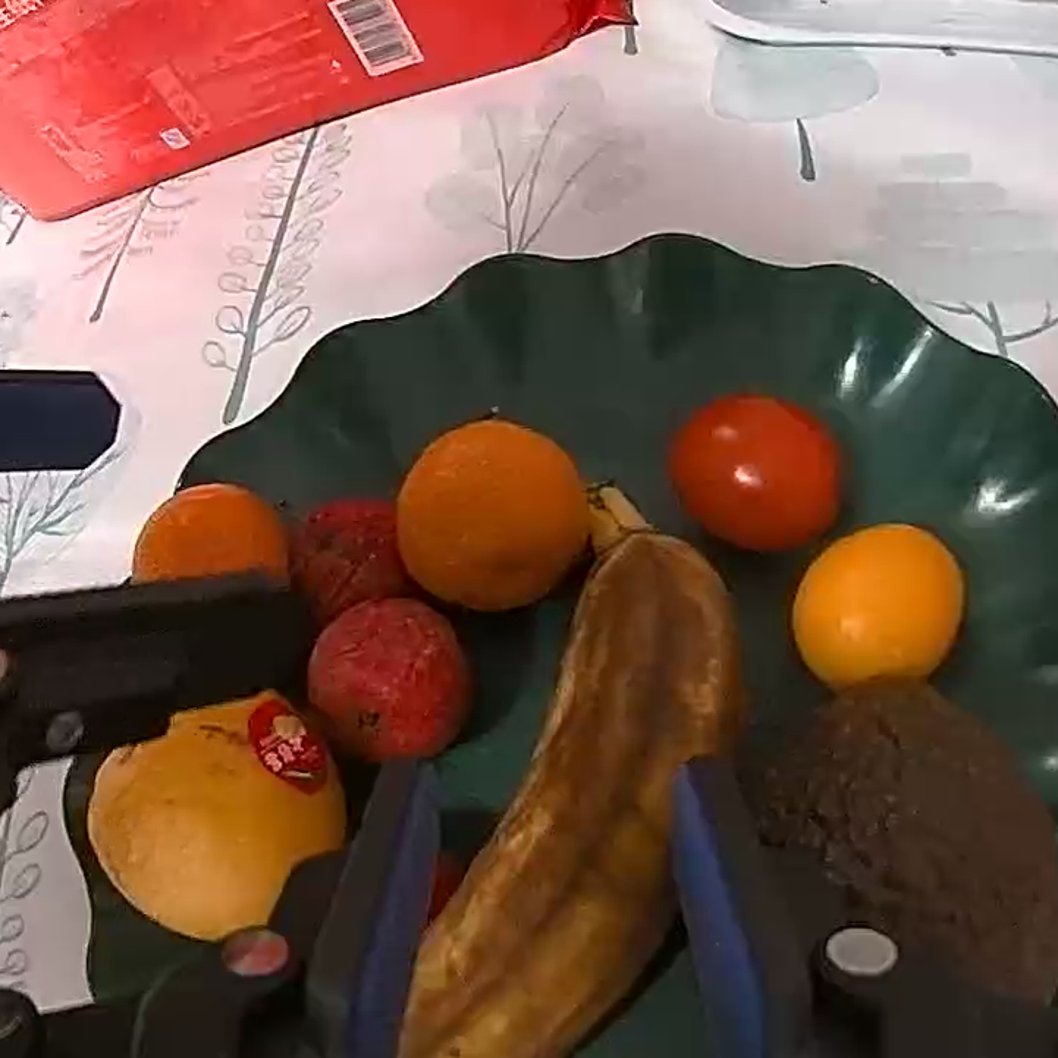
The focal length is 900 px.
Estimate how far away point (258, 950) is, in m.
0.077
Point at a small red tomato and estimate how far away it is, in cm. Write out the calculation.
Pixel: (756, 468)
Edges: (669, 473), (841, 473)
Size in pixels = 841 - 669 = 172 px
True size ≈ 3.6 cm
Depth = focal length * true size / size in pixels = 900 * 3.6 / 172 = 18.8 cm
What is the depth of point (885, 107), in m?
0.254
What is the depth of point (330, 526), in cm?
19.5
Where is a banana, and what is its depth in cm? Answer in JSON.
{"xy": [561, 911], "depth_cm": 13.6}
